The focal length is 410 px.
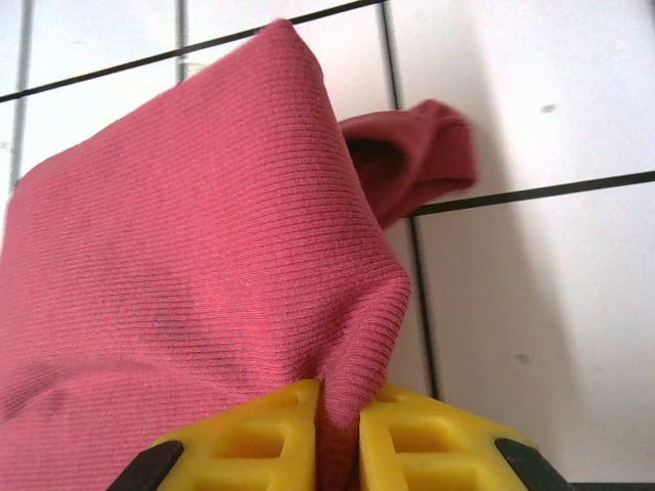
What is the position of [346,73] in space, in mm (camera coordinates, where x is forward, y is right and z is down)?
(176, 8, -77)

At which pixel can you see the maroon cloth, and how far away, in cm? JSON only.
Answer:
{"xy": [205, 246], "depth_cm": 10.0}

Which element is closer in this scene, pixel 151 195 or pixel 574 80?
pixel 151 195

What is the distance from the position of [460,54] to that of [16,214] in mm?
175

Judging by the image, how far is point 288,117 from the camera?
0.292ft

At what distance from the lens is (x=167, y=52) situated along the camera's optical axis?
203 millimetres

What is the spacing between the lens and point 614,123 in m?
0.15

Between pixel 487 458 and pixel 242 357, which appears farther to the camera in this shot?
pixel 242 357

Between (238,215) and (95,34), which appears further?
(95,34)

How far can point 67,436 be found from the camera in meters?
0.12

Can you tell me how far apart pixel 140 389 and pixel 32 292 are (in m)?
0.05

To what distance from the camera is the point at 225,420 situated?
0.07 meters

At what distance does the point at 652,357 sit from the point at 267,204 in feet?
0.44

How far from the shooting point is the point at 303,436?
6.5 centimetres

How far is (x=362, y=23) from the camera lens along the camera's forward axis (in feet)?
0.59

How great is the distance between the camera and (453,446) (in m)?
0.07

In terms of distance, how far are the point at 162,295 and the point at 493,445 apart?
3.31 inches

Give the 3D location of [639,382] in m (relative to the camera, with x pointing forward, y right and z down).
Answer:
(0.130, 0.102, 0.043)
